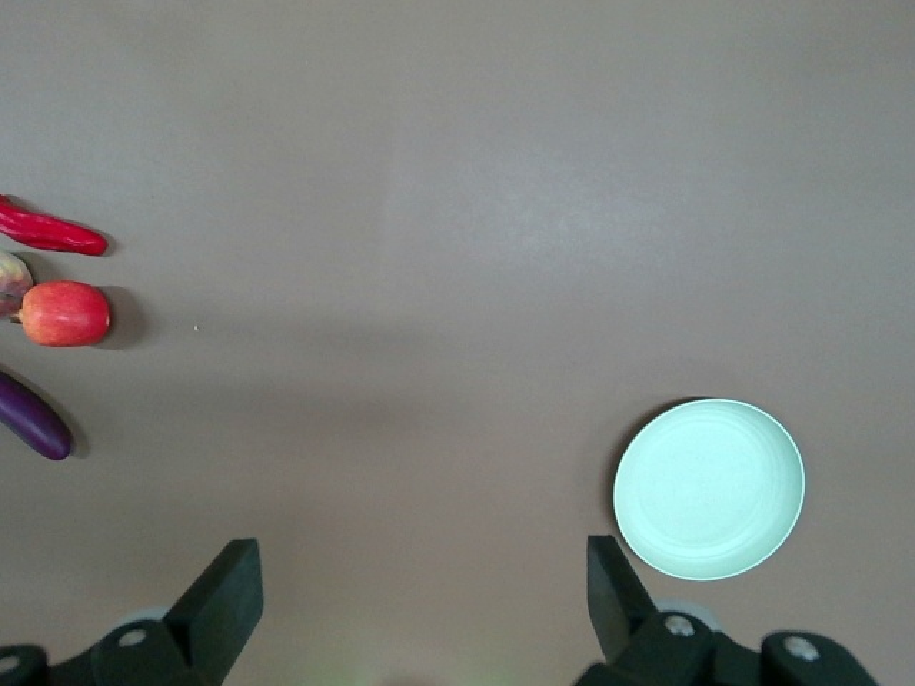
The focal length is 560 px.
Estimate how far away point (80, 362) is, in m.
0.640
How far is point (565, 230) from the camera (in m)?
0.621
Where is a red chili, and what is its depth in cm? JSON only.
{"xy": [43, 232], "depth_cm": 58.1}
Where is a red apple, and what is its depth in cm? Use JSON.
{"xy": [65, 313], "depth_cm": 56.3}
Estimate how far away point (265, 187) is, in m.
0.612
